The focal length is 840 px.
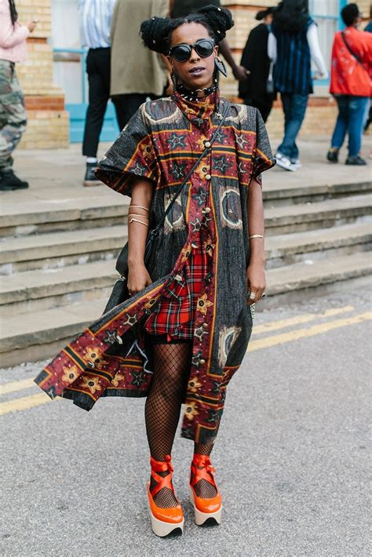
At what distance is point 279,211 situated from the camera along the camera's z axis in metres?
7.53

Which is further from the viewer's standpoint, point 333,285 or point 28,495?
point 333,285

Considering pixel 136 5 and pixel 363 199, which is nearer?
pixel 136 5

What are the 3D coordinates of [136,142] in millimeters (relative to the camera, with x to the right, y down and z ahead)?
(-179, -490, 3004)

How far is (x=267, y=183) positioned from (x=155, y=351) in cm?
527

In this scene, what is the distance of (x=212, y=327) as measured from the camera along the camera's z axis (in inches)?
118

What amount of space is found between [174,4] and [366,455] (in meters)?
4.46

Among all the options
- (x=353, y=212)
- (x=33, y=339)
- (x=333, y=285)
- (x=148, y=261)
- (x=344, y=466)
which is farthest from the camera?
(x=353, y=212)

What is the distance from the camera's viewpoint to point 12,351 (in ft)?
15.9

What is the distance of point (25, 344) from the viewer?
4.88m

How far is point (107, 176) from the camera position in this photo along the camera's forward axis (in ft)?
10.2

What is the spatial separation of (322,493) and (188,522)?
62 centimetres

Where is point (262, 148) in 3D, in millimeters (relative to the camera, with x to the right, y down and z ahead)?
(284, -482, 3102)

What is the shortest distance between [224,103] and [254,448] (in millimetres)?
1691

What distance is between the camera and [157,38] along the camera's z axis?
303 cm

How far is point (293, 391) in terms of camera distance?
4.68 m

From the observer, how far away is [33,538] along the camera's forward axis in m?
3.10

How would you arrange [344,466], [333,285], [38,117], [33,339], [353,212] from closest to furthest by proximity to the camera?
[344,466] → [33,339] → [333,285] → [353,212] → [38,117]

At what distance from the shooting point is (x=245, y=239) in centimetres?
312

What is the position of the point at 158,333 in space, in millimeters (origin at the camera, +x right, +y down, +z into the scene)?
(-102, 199, 3055)

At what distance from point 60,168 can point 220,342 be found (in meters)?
6.23

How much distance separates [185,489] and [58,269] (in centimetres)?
265

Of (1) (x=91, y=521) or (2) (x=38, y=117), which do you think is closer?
(1) (x=91, y=521)
